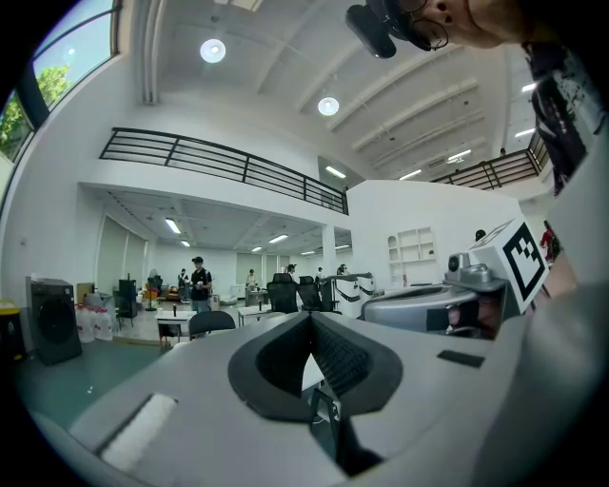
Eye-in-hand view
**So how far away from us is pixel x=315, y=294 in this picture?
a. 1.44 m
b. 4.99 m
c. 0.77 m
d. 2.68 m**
d

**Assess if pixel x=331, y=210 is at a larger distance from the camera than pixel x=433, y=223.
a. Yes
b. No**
a

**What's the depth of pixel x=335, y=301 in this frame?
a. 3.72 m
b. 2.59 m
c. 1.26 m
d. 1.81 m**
b

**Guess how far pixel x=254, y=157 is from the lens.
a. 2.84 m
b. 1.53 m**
a

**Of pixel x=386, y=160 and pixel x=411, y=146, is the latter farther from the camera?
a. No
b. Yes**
a

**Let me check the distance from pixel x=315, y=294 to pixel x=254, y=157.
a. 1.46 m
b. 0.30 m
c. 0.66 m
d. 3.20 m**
d

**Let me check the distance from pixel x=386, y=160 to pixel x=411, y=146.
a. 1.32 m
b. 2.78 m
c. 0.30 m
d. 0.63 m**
a

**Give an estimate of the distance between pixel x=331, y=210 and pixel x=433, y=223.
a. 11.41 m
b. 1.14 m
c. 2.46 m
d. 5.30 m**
c

